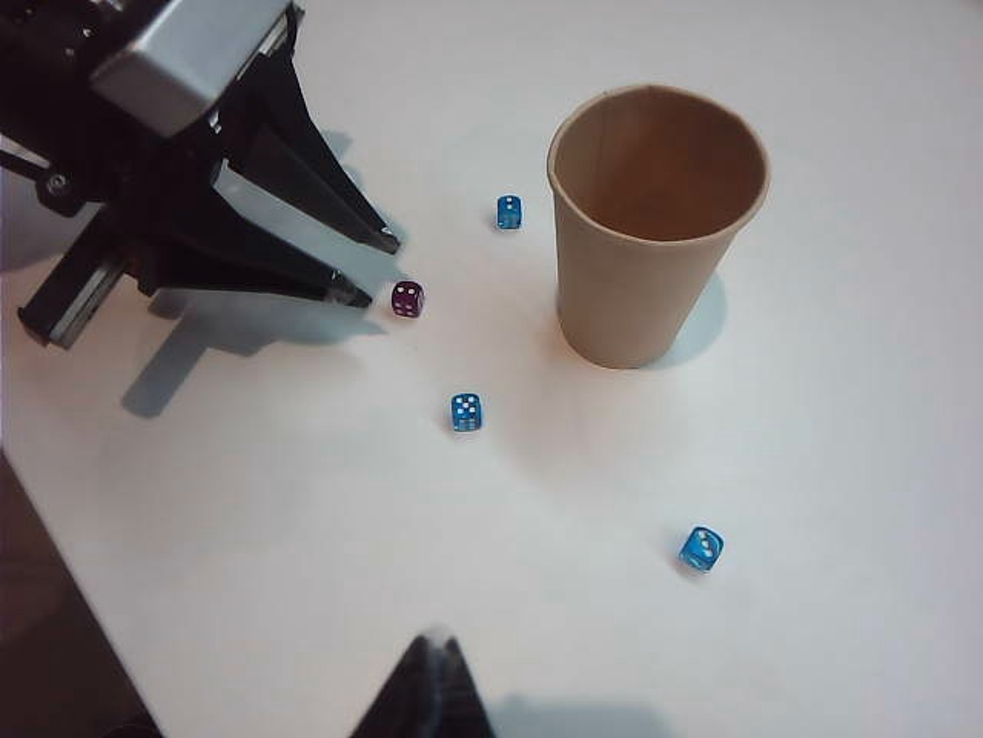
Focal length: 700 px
What 3D move in camera directions (left/right, up/down, forward/back) takes the purple die seen at (407, 292) to the position of the blue die seen at (701, 549)? 0.113 m to the right, then 0.098 m down, then 0.059 m back
Is the paper cup narrow enough for the jaws at an opening of 0.1 m? True or false? True
Relative to the photo, should the paper cup be pushed down or up so it arrives at the purple die seen at (407, 292)? Down
In the photo, is the paper cup further right or further left than the purple die seen at (407, 292)? Right
